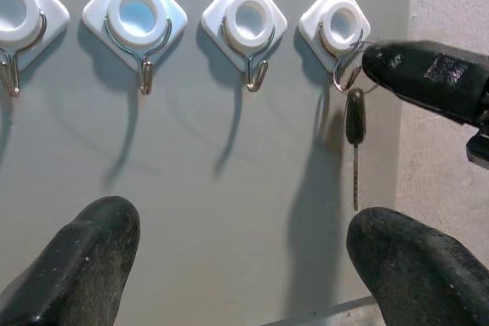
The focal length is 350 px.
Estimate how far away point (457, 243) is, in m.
0.07
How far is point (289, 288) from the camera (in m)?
0.24
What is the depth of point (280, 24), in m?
0.20
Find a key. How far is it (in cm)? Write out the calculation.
Position in the image: (355, 112)
Opposite edges: (355, 88), (355, 210)
Size in pixels = 210 - 88 = 122 px
True size ~ 8.4 cm
Depth = focal length * true size / size in pixels = 350 * 8.4 / 122 = 24.1 cm
